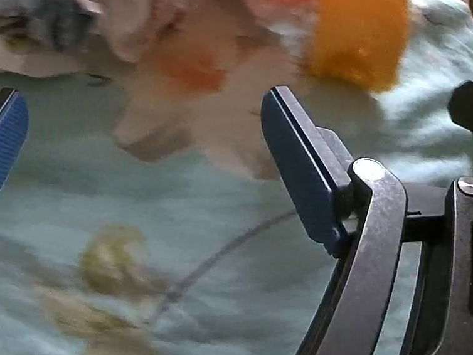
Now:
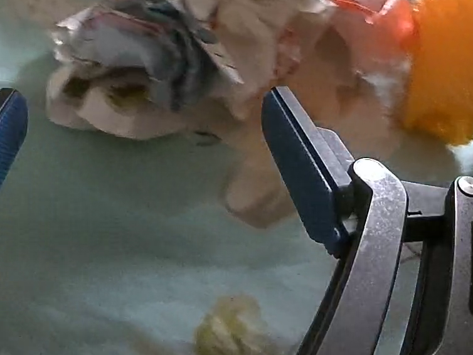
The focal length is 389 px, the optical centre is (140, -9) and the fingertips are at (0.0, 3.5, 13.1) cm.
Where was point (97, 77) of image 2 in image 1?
[1, 27]
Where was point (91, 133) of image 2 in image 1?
out of view
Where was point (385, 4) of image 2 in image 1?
out of view
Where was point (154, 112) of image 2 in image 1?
[44, 51]
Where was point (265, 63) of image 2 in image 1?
[141, 7]
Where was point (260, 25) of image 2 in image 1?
out of view
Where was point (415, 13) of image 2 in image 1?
out of view
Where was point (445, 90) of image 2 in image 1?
[353, 35]
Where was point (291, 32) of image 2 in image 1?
out of view
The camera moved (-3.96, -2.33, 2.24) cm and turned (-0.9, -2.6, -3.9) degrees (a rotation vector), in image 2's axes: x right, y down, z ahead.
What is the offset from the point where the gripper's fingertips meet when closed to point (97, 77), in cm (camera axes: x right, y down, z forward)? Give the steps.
Same point in image 1: (1, 27)
Lens distortion: too large to triangulate
Depth ≈ 13.6 cm
Right of the camera = (x - centre x) · depth / focal length = (97 - 140) · 13.6 / 389 = -1.5 cm
Down from the camera = (y - centre y) · depth / focal length = (77 - (-9)) · 13.6 / 389 = 3.0 cm
Offset = (right, down, depth) - fingertips = (-1.5, 3.0, 13.6) - (0.0, 3.5, 13.1) = (-1.5, -0.5, 0.5) cm
Between the fingers? maybe
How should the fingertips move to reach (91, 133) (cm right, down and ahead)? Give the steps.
Same point in image 1: out of view, so can't triangulate
Depth ≈ 13.8 cm
Right of the camera ≈ -1.8 cm
Down from the camera ≈ 5.3 cm
Offset = (right, down, depth) - fingertips = (-1.8, 5.3, 13.8) - (0.0, 3.5, 13.1) = (-1.8, 1.8, 0.7) cm
Between the fingers? no
